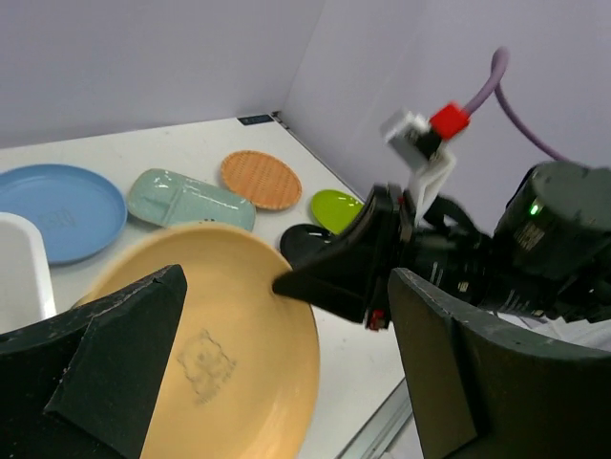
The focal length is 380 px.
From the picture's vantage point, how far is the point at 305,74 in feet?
3.220

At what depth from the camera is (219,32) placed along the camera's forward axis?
29.34 inches

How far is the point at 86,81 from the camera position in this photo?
2.094 feet

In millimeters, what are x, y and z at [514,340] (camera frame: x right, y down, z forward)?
(43, 21, 74)

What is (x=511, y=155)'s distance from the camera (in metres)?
0.721

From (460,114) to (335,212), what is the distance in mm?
608

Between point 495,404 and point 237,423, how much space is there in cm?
25.6

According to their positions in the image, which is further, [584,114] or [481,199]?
[481,199]

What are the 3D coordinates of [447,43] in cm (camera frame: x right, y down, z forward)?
(29.4, -37.4, 73.3)

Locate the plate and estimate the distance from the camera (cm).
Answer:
[210, 354], 27.5 cm

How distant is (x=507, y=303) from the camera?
26.3 cm

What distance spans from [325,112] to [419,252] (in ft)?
2.596

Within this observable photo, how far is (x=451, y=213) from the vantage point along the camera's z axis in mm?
276

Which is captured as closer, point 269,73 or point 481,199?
point 481,199

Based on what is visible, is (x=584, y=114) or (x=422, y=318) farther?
(x=584, y=114)

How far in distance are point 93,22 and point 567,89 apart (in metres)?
0.785

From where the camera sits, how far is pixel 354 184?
986mm

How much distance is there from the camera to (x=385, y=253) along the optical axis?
0.266 m
